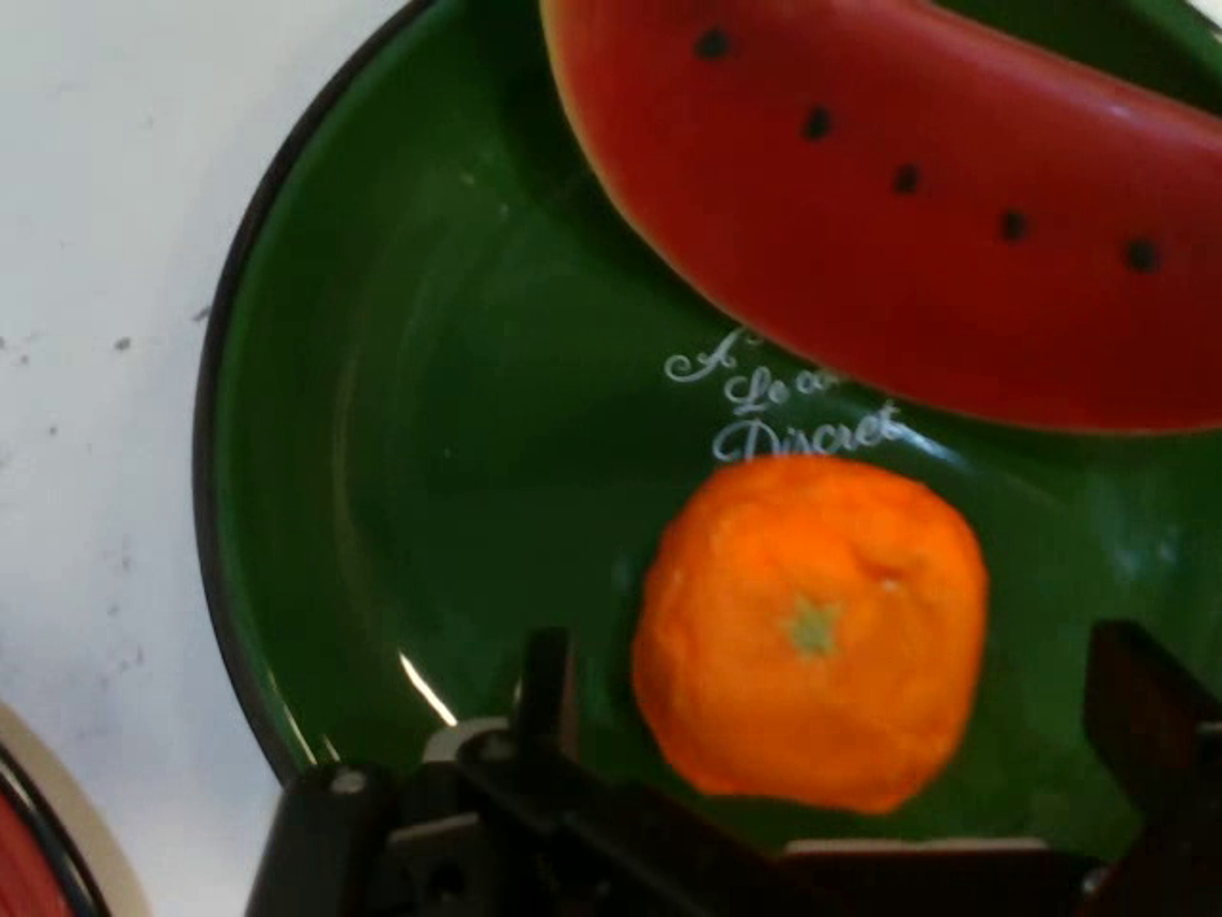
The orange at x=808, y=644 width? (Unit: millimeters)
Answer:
roughly 56 mm
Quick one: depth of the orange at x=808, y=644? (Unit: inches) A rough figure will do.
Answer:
roughly 7 in
